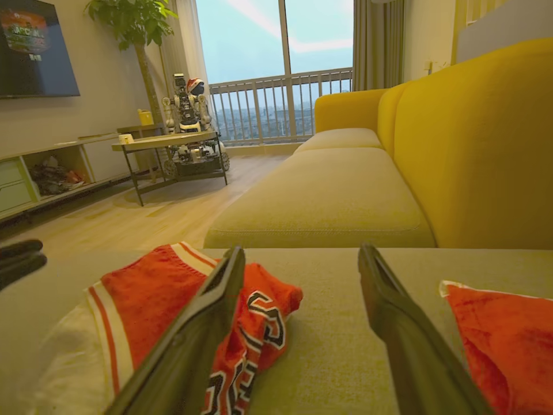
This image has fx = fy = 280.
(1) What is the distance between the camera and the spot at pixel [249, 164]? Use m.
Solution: 3.56 metres.
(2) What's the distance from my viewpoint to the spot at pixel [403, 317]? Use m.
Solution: 0.07 metres.
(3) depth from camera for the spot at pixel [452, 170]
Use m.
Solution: 0.55 metres.
